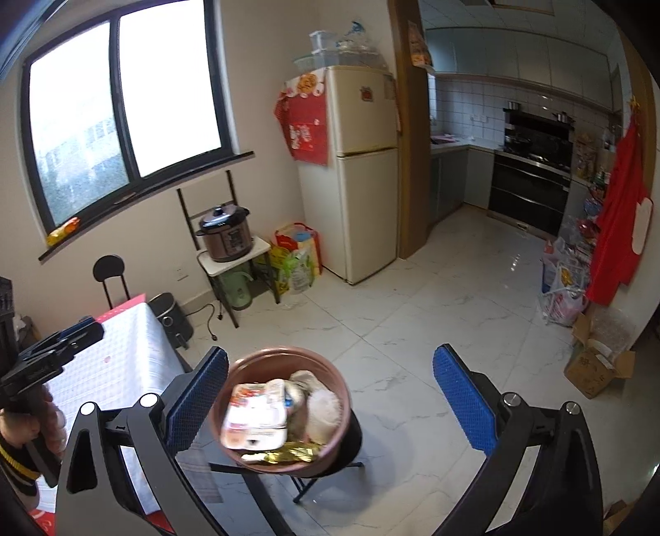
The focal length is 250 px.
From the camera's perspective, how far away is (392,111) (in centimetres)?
126.1

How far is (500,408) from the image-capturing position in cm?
6.3

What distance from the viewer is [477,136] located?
8.122ft

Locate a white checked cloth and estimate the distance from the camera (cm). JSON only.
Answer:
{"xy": [119, 362], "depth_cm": 43.1}

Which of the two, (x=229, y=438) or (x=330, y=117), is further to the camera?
(x=330, y=117)

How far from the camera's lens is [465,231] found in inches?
86.65

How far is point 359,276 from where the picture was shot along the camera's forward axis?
1.710 metres

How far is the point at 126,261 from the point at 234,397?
1.356 m

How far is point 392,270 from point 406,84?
130.0 centimetres

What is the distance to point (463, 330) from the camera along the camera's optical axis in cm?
129.6

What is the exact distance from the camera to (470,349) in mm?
1190

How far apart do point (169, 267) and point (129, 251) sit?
30.8cm

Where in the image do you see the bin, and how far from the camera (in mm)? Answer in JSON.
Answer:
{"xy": [317, 457], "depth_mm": 307}

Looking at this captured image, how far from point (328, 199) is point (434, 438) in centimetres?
138.8

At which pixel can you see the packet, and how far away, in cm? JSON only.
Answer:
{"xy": [255, 416], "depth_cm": 38.3}

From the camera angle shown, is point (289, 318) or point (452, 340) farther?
point (289, 318)

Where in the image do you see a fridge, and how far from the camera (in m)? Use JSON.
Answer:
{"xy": [362, 174], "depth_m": 1.339}

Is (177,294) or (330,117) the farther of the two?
(177,294)

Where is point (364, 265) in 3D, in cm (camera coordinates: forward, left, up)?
(170.1, -24.5, 5.6)

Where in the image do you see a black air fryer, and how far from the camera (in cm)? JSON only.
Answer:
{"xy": [170, 317], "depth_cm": 128.6}

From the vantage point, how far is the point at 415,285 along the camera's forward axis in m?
1.669

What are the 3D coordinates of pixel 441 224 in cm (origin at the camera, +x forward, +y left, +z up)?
(233.5, -112.8, 49.7)

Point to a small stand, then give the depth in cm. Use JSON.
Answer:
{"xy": [214, 265], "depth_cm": 131.0}
